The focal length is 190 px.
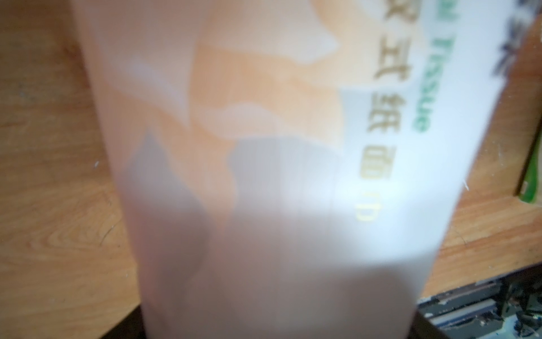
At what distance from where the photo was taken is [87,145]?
0.437 feet

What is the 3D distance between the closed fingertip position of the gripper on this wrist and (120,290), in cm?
16.0

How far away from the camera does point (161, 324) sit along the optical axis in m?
0.07

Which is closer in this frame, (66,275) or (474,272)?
(66,275)

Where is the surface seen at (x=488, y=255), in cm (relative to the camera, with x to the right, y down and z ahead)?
(30.4, 12.2, 26.8)

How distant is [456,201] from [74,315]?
1.319 feet

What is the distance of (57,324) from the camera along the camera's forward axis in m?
0.16

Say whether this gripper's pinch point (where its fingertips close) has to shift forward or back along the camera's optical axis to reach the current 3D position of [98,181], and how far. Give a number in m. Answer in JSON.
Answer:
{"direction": "forward", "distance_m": 0.045}

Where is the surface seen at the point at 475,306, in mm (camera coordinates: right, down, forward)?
(305, 202, 286)

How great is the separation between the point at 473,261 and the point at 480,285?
0.179ft

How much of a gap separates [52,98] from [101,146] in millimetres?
37

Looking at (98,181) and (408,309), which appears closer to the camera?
(408,309)

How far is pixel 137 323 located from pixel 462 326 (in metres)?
0.44

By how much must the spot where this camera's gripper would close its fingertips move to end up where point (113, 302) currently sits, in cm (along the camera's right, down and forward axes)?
(-14.1, 6.4, 7.1)

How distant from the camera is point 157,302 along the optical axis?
6.6 centimetres

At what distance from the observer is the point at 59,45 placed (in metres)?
0.12

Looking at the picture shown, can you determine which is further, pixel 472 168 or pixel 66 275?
pixel 472 168

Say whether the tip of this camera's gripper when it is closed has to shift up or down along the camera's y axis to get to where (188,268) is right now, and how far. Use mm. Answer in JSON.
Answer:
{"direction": "up", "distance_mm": 27}

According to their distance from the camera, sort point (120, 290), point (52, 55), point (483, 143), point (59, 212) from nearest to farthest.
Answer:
1. point (52, 55)
2. point (59, 212)
3. point (120, 290)
4. point (483, 143)

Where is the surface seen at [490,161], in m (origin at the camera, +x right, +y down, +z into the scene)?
(0.255, -0.002, 0.223)

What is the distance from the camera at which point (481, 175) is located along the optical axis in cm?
22.5

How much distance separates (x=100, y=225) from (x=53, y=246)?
0.04m

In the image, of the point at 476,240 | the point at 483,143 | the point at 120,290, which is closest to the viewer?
the point at 120,290

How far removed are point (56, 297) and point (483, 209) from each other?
0.45 metres

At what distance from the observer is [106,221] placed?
0.486 feet

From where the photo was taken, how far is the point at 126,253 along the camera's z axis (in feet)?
0.52

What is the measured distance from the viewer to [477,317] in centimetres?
29.1
